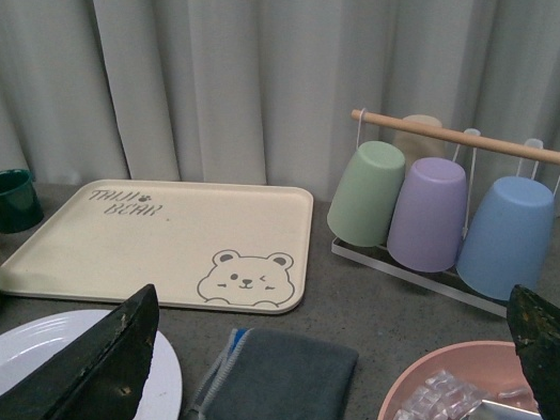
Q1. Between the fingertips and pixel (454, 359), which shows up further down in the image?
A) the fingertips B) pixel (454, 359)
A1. B

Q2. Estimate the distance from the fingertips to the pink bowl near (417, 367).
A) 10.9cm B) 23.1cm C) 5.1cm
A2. B

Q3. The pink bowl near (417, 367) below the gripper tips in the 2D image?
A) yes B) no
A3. A

